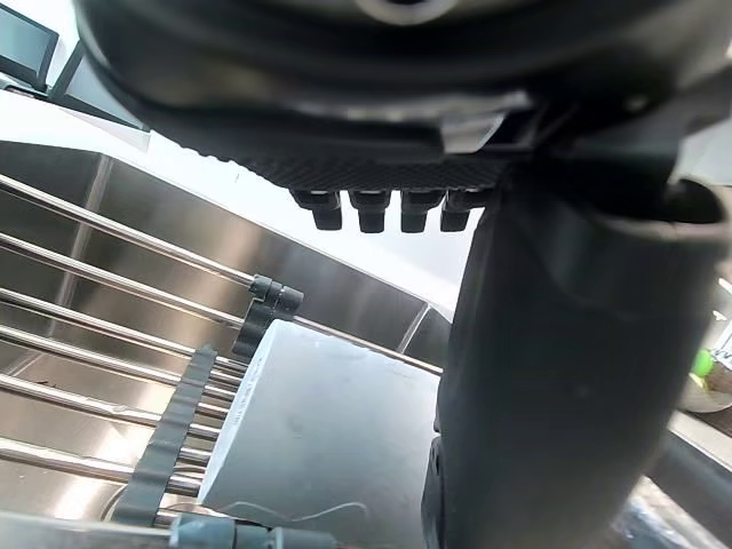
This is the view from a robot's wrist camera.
Q: distance between the spot at pixel (x=328, y=283) and the spot at pixel (x=412, y=340), in cm? Approximately 12.9 centimetres.
Straight-line distance, the spot at pixel (x=641, y=528) to the spot at pixel (x=46, y=164), in cm? I'd say 41.8 centimetres.
What's the z-distance of the spot at pixel (x=324, y=95) from the camera, in cm? I'd estimate 4.4 centimetres.
What depth would a depth sensor at the camera report for the spot at pixel (x=394, y=363), in cm? The spot at pixel (x=394, y=363) sits about 11.4 centimetres away.
Does the camera see the spot at pixel (x=412, y=340) at a greater distance than the spot at pixel (x=641, y=528)? yes
